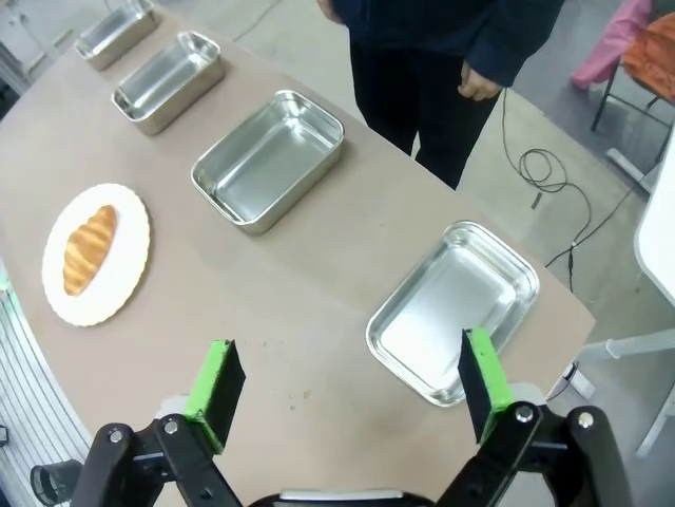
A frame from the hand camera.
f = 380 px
Depth to pixel (243, 175), please.
50.4 cm
Depth to pixel (114, 99), please.
51.9 cm
Depth to pixel (149, 322), please.
45.4 cm
Depth to pixel (559, 330), please.
41.4 cm
Depth to pixel (313, 55), please.
170.8 cm
Depth to pixel (206, 476), please.
7.3 cm
Where along the depth axis is pixel (650, 147), counting from the camera?
137.3 cm
Any idea how far pixel (149, 322) is from pixel (243, 175)?
23.5 cm
